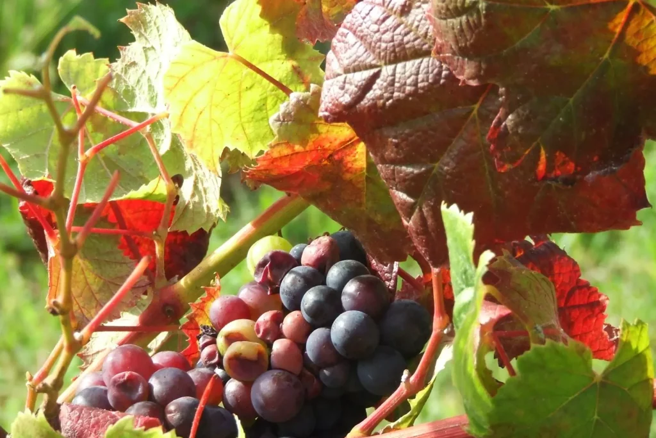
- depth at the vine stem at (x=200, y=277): 32.7 cm
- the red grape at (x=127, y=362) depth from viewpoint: 29.8 cm
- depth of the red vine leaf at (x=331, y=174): 29.0 cm
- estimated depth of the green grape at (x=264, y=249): 31.5 cm
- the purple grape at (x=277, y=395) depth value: 28.1 cm
